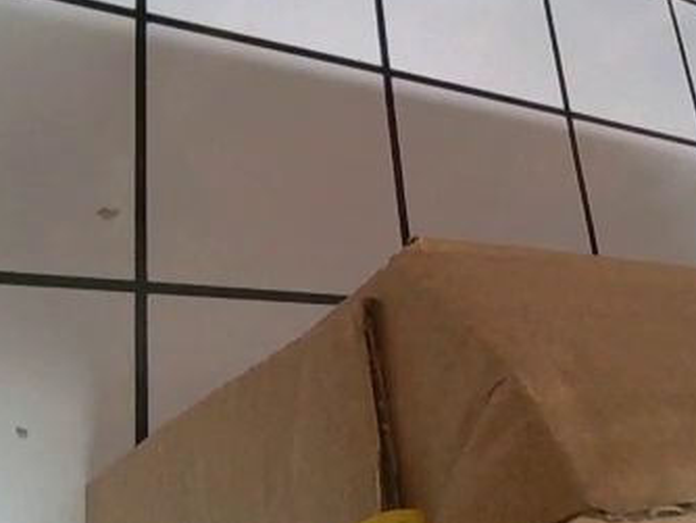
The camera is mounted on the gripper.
Prompt: How far from point (92,213) is point (399,196)? I need it in inches.
Response: 4.5

Prompt: Which of these two is further from the camera: point (363,11), point (236,424)?
Response: point (363,11)

Prompt: At what distance from the camera does point (92,213) appear? I need it in inches.
Response: 10.3

Prompt: Is the camera more than 7 in away from point (324,446)?
Response: No.

Prompt: Is point (399,196) nearer the camera than point (96,136), or is it the reverse?
Response: point (96,136)

Prompt: Find the depth of point (203,309). I need it in inches.
Response: 10.5

Prompt: Judging from the image, how far is point (203,309) from point (363,11)? I need it in inches.
Response: 6.0

